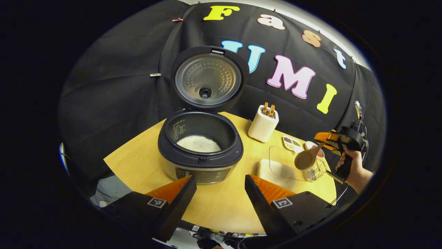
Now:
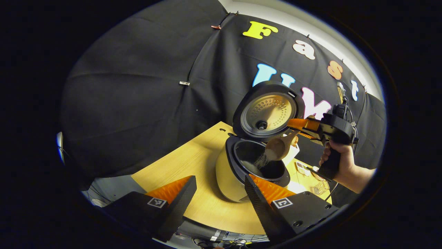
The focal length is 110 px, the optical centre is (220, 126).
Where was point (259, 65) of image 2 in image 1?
[223, 42]
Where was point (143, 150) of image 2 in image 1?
hidden
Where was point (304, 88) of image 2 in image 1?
[277, 55]
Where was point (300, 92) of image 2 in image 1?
[274, 60]
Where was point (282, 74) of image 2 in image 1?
[249, 46]
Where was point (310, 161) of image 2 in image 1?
[304, 137]
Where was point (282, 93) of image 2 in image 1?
[207, 54]
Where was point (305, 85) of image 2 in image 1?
[279, 53]
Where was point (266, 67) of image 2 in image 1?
[231, 42]
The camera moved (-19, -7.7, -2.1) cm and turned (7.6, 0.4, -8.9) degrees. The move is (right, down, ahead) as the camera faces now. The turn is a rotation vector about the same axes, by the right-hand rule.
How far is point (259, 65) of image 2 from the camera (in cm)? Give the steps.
In image 1: (223, 42)
Lens distortion: too large to triangulate
Depth by eye ≈ 73.0 cm
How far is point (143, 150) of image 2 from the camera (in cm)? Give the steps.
In image 1: hidden, so can't triangulate
Depth by eye ≈ 71.5 cm
